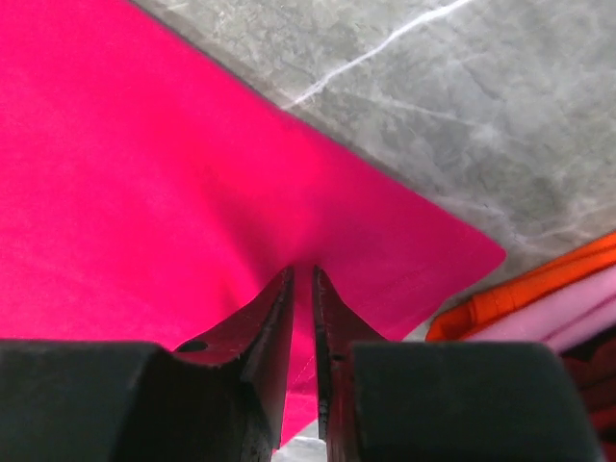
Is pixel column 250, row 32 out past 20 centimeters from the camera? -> No.
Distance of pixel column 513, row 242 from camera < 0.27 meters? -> Yes.
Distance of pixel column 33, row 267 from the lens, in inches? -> 5.7 inches.
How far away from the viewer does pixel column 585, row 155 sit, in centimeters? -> 13.2 centimeters.
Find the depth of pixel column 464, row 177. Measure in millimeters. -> 135 millimeters.
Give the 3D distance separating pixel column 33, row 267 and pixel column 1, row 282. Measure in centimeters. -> 1.7 centimeters.
